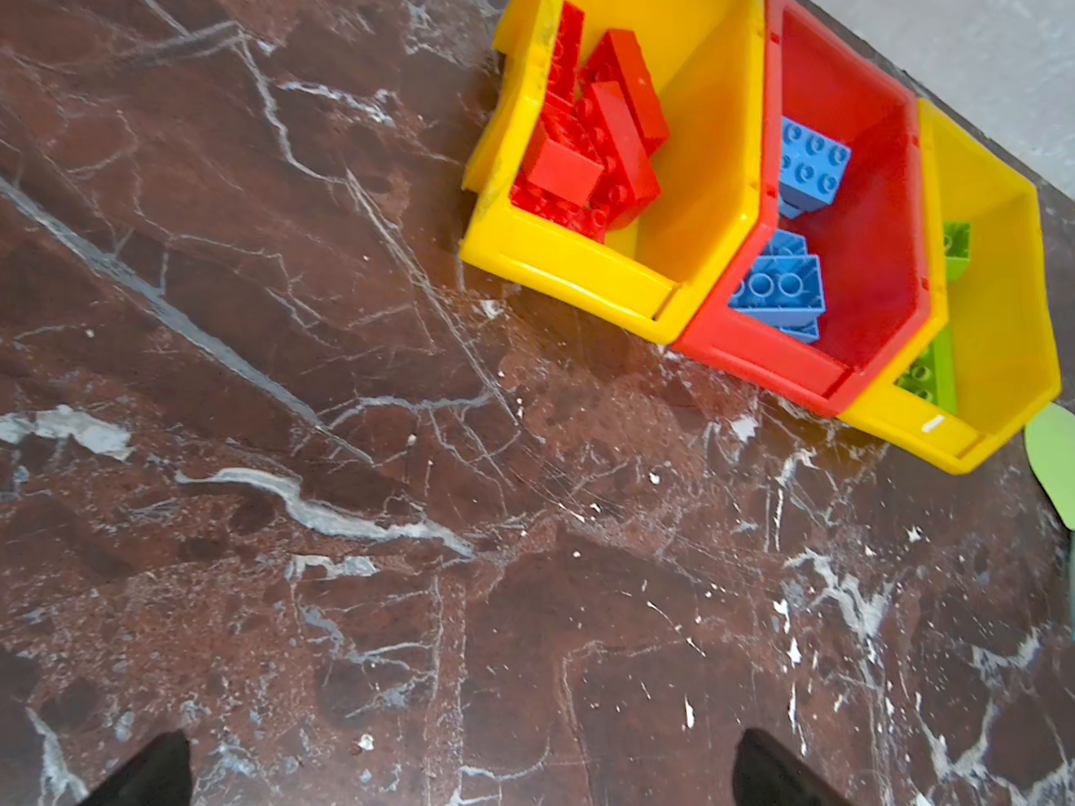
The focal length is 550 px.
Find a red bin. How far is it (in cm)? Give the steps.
Position in the image: (830, 90)
Edges: (783, 396), (871, 63)
Size in the image = sqrt((871 - 783)**2 + (396 - 63)**2) = 344 px
True size ~ 18.3 cm
Depth = focal length * true size / size in the image = 550 * 18.3 / 344 = 29.3 cm
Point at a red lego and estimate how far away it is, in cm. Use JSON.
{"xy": [629, 185], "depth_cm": 28.3}
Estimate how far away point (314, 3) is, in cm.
27.5
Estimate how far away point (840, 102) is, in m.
0.323
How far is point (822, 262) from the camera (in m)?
0.338
